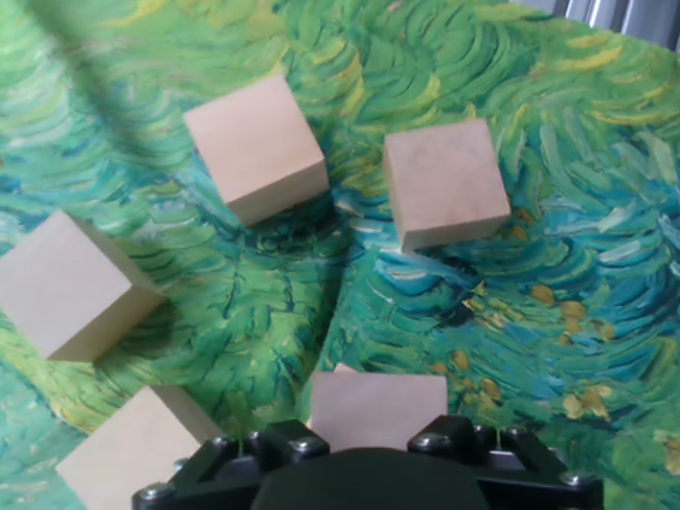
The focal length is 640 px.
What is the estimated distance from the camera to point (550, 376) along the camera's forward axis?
0.384m

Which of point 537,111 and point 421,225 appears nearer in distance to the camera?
point 421,225

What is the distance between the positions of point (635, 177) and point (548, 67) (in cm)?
9.3

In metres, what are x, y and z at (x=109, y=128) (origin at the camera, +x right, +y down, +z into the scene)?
(-0.146, -0.081, 0.418)

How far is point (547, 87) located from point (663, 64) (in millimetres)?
81

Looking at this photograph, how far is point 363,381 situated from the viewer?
0.275 metres

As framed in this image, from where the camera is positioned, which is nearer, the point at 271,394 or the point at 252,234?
the point at 271,394

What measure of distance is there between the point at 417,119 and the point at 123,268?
0.201 metres

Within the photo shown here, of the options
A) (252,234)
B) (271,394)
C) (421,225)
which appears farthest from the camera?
(252,234)

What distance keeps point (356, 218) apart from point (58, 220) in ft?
0.552

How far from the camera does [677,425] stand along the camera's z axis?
37.6 centimetres

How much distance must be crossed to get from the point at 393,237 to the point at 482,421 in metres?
0.124

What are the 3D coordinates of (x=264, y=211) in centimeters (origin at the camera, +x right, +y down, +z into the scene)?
(-4.6, -2.7, 39.5)

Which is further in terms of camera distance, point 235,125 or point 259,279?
point 259,279

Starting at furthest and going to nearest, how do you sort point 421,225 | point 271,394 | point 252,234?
point 252,234 → point 271,394 → point 421,225

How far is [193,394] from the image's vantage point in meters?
0.387

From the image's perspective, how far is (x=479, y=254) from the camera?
0.399 m

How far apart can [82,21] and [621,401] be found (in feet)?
1.386

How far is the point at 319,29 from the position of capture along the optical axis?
430 mm

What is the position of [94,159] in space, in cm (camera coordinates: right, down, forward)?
(-15.5, -6.1, 41.7)

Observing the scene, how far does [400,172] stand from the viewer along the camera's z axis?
1.145 ft

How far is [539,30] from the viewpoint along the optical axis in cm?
42.5

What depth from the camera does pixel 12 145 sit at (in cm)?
42.3
